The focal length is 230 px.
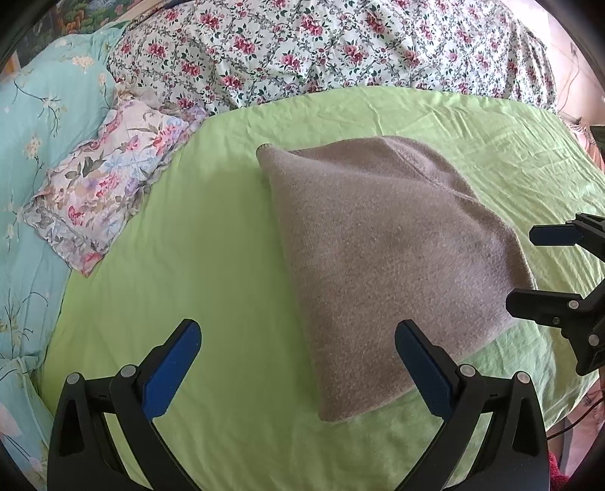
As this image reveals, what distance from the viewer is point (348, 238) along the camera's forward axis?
21.2 centimetres

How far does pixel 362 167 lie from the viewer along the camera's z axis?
27.6 centimetres

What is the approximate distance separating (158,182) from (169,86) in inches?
10.96

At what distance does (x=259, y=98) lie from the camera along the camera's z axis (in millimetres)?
510

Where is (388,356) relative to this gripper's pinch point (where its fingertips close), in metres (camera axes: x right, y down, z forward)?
(0.072, 0.048, 0.034)

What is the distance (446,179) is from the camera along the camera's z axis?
0.24 m

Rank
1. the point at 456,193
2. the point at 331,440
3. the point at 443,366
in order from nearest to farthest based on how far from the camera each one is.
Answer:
the point at 443,366 → the point at 331,440 → the point at 456,193

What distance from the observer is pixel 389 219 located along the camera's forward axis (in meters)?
0.22

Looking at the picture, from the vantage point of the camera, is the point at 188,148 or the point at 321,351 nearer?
the point at 321,351

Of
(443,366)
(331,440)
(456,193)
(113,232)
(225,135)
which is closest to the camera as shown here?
(443,366)

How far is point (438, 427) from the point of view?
144 millimetres

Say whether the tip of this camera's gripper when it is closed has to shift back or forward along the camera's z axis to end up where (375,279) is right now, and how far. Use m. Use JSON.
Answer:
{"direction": "forward", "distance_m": 0.061}

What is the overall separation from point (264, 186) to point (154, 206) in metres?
0.23

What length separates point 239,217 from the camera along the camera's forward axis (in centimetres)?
32.8

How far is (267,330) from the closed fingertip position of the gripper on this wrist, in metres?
0.12

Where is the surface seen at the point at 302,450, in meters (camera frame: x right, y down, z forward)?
(0.003, 0.181, 0.158)

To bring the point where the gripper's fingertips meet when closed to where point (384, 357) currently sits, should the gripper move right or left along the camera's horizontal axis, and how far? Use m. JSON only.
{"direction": "right", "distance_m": 0.068}

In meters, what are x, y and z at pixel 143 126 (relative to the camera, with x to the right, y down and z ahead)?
(-0.368, -0.301, 0.402)

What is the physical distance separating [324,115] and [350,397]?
0.49 metres

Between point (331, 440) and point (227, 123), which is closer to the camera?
point (331, 440)

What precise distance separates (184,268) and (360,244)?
23.5cm

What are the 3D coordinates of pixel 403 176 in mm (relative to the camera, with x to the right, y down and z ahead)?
(130, -96, 259)

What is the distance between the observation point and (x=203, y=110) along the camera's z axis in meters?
0.51

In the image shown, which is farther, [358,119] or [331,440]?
[358,119]

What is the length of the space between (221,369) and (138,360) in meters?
0.13

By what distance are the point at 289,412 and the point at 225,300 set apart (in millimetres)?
144

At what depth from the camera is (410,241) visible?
20.1 centimetres
